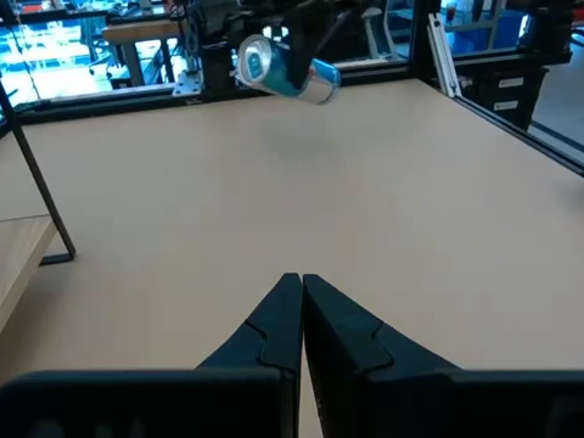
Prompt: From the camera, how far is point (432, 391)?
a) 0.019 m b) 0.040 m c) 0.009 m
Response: b

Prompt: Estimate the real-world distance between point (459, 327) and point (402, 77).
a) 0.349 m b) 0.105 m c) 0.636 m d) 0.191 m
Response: c

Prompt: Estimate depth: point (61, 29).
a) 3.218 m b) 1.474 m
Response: a

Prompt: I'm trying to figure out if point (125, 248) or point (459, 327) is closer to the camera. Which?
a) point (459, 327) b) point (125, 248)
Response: a

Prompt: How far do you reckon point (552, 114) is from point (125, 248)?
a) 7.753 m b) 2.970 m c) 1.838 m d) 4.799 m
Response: b

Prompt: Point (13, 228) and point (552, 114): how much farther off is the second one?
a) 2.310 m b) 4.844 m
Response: a

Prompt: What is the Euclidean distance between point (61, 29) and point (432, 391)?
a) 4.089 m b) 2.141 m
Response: a

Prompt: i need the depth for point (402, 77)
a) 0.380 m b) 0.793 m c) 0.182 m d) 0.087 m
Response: b

